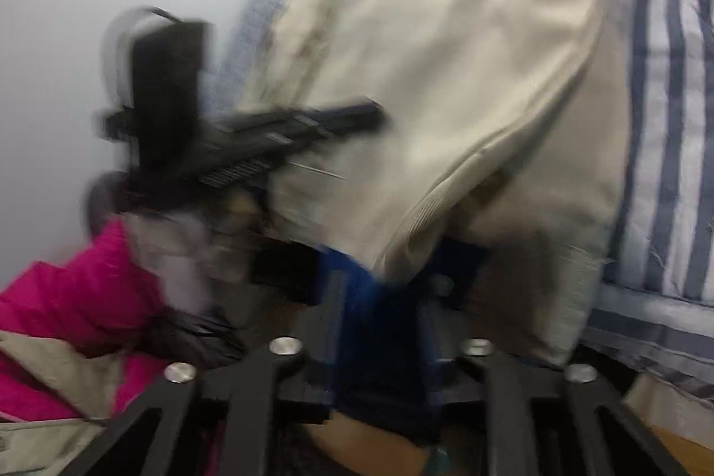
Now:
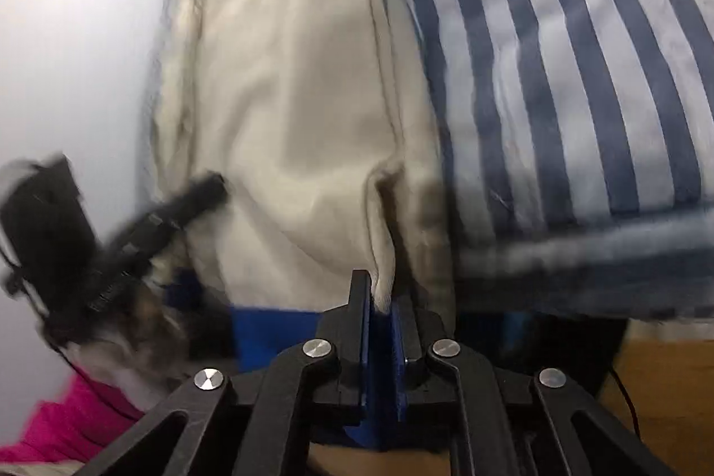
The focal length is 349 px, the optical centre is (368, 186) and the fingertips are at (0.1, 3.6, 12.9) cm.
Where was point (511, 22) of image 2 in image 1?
[703, 119]
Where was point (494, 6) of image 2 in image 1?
[694, 98]
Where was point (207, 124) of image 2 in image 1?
[338, 58]
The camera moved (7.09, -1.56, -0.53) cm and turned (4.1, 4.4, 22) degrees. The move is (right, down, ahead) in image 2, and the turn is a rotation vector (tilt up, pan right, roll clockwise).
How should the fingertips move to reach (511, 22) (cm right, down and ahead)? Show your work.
Match in image 1: (703, 119)
Lens distortion: too large to triangulate
Depth ≈ 11.0 cm
Right of the camera ≈ 5.2 cm
Down from the camera ≈ -6.0 cm
From the fingertips = (right, down, depth) - fingertips = (5.2, -6.0, 11.0) - (0.1, 3.6, 12.9) = (5.1, -9.6, -1.9) cm
Is that point where the fingertips would close? no
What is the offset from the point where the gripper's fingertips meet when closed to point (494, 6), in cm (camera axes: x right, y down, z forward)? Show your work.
Match in image 1: (694, 98)
Lens distortion: too large to triangulate
Depth ≈ 11.5 cm
Right of the camera ≈ 4.9 cm
Down from the camera ≈ -6.9 cm
From the fingertips = (right, down, depth) - fingertips = (4.9, -6.9, 11.5) - (0.1, 3.6, 12.9) = (4.8, -10.5, -1.4) cm
Is that point where the fingertips would close? no
